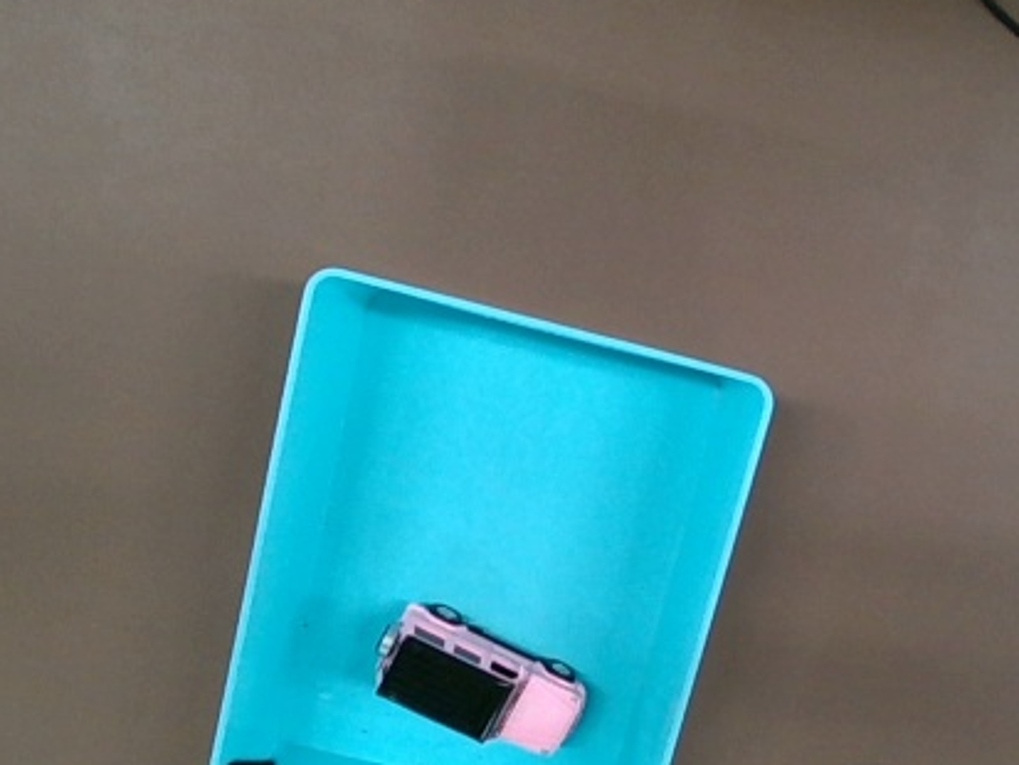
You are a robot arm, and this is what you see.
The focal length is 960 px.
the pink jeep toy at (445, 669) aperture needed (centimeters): 5.5
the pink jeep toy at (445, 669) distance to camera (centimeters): 55.1
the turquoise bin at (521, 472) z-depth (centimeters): 58.7
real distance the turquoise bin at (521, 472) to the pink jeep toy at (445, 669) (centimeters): 12.5
